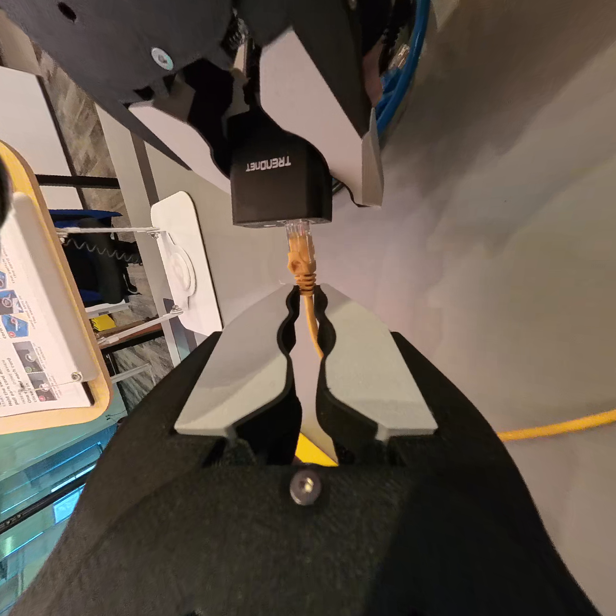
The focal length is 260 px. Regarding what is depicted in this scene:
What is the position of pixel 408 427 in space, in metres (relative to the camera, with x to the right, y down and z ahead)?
(0.025, 0.029, 0.063)

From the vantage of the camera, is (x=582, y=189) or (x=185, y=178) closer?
(x=582, y=189)

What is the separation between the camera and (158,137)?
0.119 m

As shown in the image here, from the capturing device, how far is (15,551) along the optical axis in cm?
413.5

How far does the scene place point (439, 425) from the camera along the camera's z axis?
2.50 inches

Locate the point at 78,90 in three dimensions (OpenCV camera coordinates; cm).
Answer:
(-225.6, -213.0, 253.7)

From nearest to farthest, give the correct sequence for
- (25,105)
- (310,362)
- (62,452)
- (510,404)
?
(510,404) < (310,362) < (25,105) < (62,452)

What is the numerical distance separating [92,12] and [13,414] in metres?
0.466

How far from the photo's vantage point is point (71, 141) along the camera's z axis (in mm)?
3248

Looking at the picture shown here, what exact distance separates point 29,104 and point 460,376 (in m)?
5.203

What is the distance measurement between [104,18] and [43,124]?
5.032m

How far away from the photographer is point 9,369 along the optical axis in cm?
31.5

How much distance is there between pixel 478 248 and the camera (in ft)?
0.507

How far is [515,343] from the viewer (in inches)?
6.13

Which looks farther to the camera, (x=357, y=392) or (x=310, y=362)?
(x=310, y=362)

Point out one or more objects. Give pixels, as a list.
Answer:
- yellow cord [310,328]

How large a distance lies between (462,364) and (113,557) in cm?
19.6

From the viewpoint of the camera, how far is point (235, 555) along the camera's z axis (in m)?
0.041
